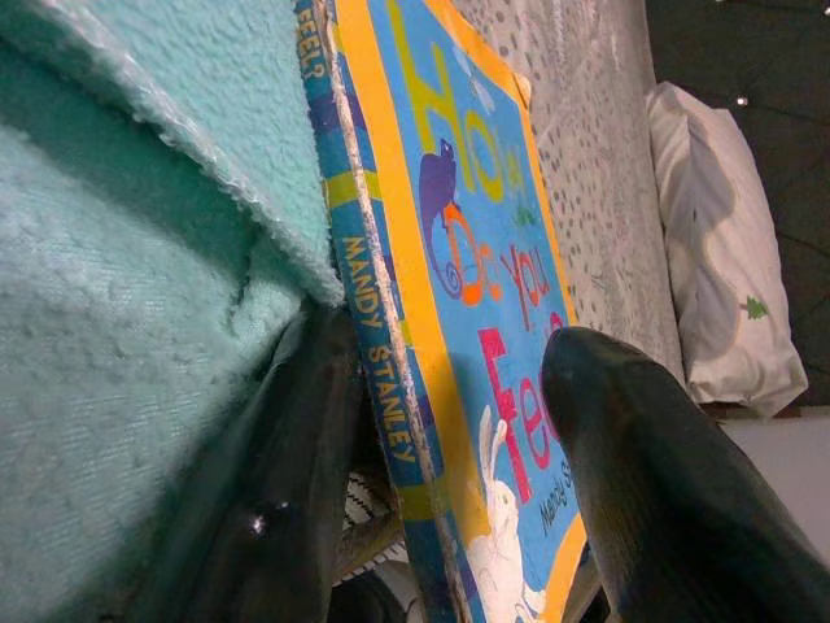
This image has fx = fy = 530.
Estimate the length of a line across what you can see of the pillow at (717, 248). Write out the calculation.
True size ≈ 64.2 cm
Edge pixels: (684, 90), (752, 409)
Apparent size = √((752 - 684)² + (409 - 90)²) = 326 px
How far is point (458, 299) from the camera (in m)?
0.13
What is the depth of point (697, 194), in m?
0.90
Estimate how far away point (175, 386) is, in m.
0.07
